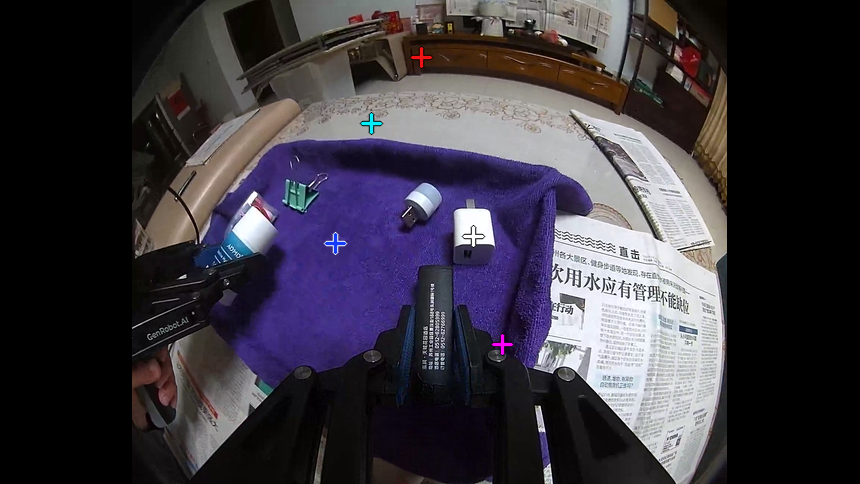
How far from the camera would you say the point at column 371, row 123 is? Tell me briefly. 27.9 centimetres.
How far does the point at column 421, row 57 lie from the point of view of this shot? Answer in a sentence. The depth is 132.0 centimetres.
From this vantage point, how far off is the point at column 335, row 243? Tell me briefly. Maybe 17.3 centimetres.
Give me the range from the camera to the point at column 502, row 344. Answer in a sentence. It's about 12.5 centimetres away.
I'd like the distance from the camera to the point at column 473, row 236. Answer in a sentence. It's 13.5 centimetres away.
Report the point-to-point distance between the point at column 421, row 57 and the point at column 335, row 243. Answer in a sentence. It comes to 192.7 centimetres.
